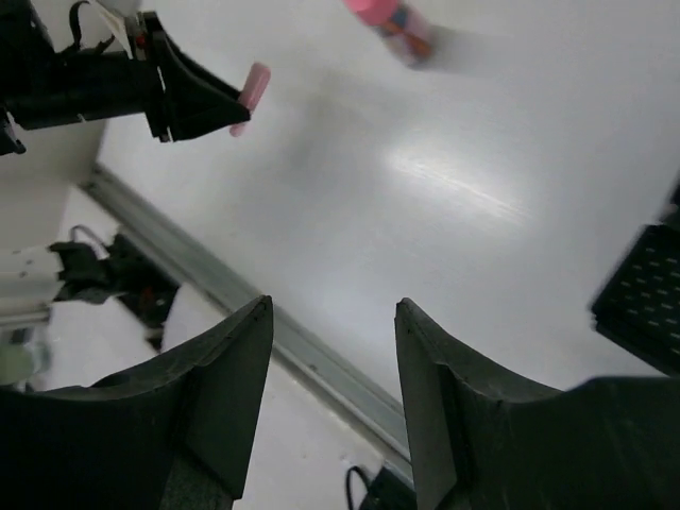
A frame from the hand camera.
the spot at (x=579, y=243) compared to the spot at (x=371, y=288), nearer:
spot at (x=579, y=243)
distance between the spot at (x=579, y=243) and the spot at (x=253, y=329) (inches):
14
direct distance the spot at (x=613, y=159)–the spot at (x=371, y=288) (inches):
11
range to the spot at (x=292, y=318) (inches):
21
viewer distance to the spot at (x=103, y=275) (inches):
25
